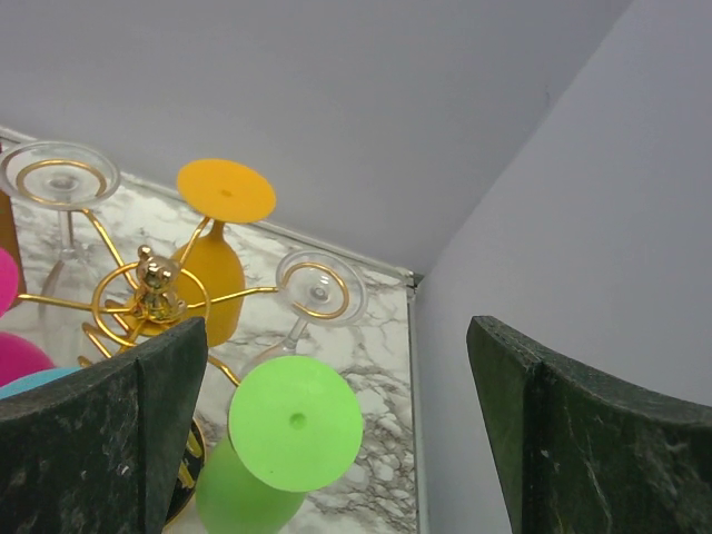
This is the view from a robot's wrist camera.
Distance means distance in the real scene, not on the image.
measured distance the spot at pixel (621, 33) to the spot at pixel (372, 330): 0.531 m
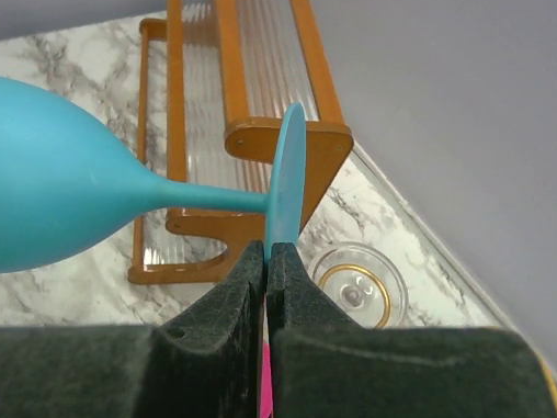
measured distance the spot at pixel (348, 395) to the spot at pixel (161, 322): 0.543 m
